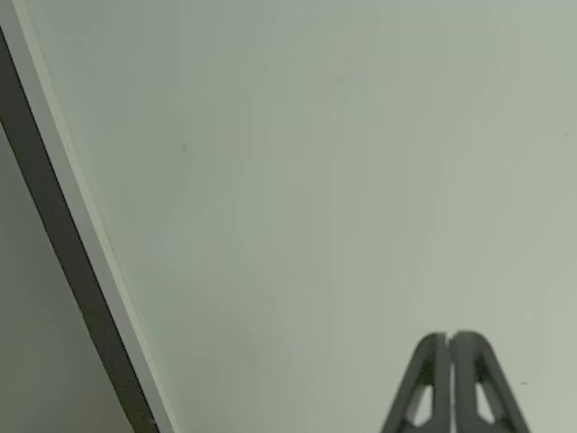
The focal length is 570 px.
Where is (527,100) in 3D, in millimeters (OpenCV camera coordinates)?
(243, -123, 569)

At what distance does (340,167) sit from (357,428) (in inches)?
16.63

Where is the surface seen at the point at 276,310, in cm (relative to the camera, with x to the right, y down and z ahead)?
(-1.6, 12.4, 77.3)

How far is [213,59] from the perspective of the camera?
0.646 meters

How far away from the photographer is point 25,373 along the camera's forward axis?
0.749m

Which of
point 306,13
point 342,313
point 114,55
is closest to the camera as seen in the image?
point 306,13

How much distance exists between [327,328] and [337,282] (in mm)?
78

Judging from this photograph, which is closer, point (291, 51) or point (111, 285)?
point (291, 51)

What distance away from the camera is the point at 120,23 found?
655 millimetres

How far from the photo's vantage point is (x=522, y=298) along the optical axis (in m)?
0.669

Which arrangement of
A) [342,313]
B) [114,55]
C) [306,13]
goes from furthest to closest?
[342,313], [114,55], [306,13]

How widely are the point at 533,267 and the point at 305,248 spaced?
0.924 feet

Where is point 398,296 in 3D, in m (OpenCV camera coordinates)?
(0.137, 0.100, 0.716)

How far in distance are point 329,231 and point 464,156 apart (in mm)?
186

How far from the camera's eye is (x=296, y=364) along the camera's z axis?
810mm

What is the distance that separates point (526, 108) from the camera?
573 millimetres

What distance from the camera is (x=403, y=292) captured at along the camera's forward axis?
2.331 feet

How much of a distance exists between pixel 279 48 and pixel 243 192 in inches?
6.74

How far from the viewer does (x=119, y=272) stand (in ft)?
2.651

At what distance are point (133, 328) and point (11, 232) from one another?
19.1cm

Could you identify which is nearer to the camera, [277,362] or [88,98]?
[88,98]

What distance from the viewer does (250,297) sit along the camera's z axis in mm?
774
